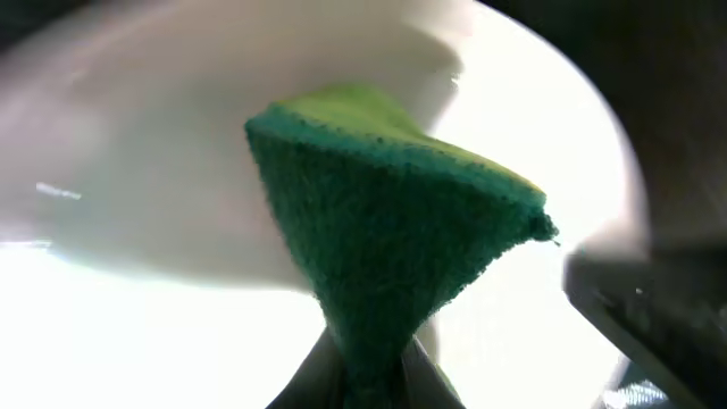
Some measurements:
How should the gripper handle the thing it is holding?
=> Keep a firm hold near its pinched end and press it only lightly on the surface, since it is soft and bends easily.
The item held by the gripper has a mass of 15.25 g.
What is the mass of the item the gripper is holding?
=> 15.25 g
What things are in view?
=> A green sponge or cloth, a glossy white rounded surface like a dish or basin, dark gripper tips at the bottom, and blurry dark shapes on the right.
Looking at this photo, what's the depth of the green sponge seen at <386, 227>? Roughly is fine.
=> about 8 centimetres
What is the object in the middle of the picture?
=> a green sponge or cloth
